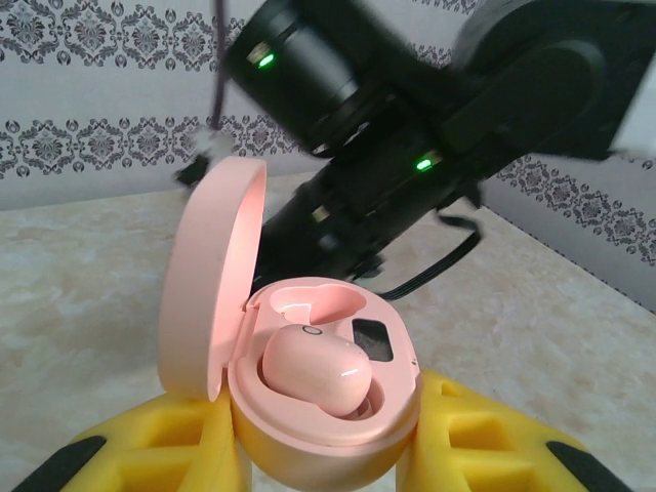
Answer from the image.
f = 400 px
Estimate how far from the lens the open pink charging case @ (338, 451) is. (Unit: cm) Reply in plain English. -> The open pink charging case @ (338, 451) is at a depth of 6.5 cm.
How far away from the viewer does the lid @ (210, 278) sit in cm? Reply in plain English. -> The lid @ (210, 278) lies at roughly 5.9 cm from the camera.
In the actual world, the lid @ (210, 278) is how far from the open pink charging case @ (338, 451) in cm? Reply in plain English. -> In the real scene, the lid @ (210, 278) and the open pink charging case @ (338, 451) are separated by 3.5 cm, point to point.
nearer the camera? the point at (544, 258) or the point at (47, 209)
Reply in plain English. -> Of the point at (47, 209) and the point at (544, 258), the one nearer the lens is the point at (47, 209).
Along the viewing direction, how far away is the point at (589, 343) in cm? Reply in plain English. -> The estimated depth of the point at (589, 343) from the camera is 52.5 cm.
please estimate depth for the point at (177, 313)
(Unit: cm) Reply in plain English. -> The point at (177, 313) sits 6.2 cm from the camera.
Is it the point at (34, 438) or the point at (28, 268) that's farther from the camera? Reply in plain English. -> Measured from the camera, the farther of the point at (34, 438) and the point at (28, 268) is the point at (28, 268).
